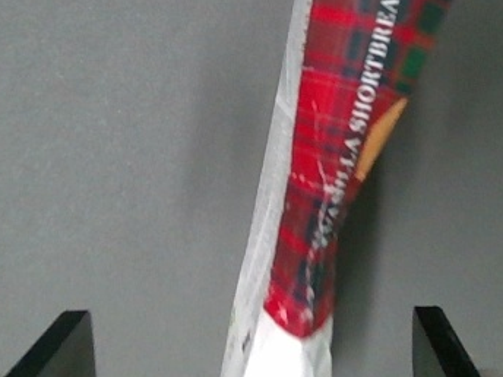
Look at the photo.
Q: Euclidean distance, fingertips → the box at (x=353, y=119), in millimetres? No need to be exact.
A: 67
